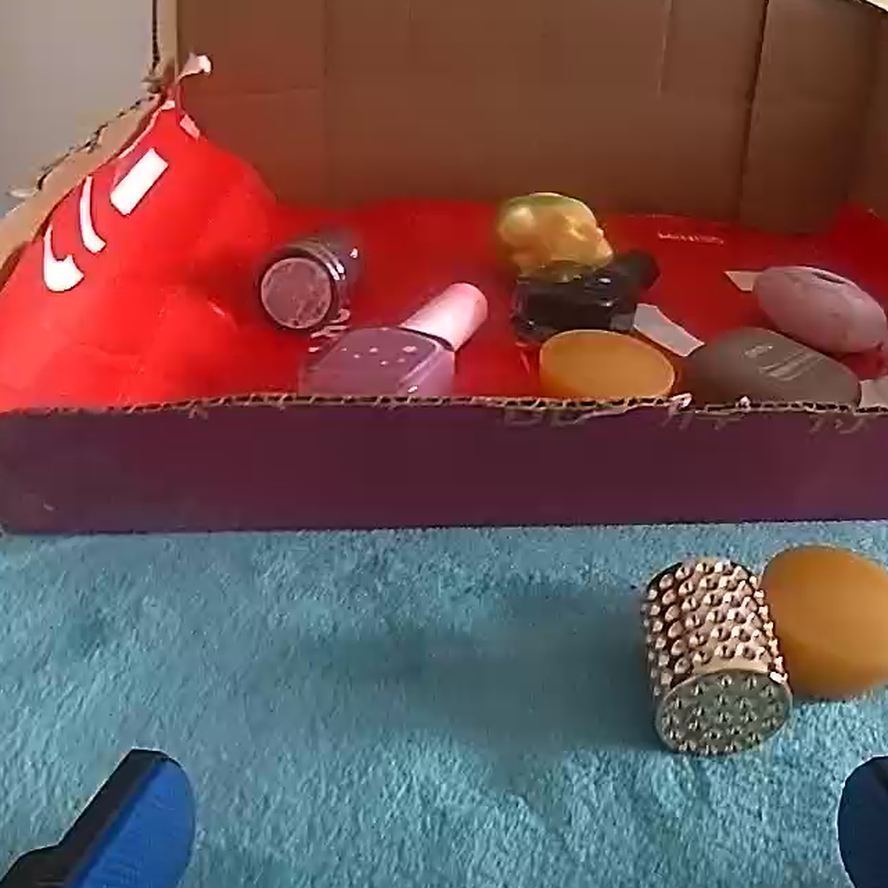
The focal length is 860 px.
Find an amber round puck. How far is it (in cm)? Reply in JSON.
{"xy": [845, 621], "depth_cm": 16.3}
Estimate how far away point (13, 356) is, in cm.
17.6
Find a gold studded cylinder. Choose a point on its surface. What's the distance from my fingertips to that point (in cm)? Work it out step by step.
Where the fingertips would meet: pixel (509, 749), depth ≈ 13.1 cm
Gold studded cylinder: pixel (722, 696), depth ≈ 14.4 cm
Forward = object depth - fingertip depth = 14.4 - 13.1 = 1.3 cm
Right of the fingertips ≈ 3.7 cm
Down from the fingertips ≈ -0.5 cm
Total distance = sqrt(forward^2 + right^2 + down^2) = sqrt(1.3^2 + 3.7^2 + (-0.5)^2) = 4.0 cm
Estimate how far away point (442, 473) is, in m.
0.18
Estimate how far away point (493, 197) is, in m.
0.40
